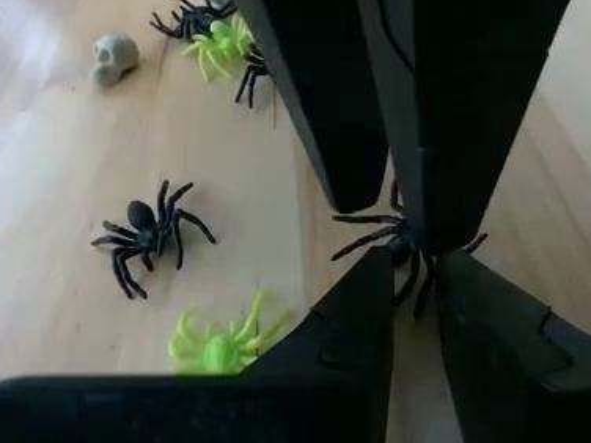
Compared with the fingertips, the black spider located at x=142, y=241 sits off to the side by 7 cm left.
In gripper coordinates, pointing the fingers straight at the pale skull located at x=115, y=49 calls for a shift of 10 cm left and 4 cm up.
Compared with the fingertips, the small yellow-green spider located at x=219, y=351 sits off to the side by 4 cm left.
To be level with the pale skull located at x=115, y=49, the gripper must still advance 8 cm.
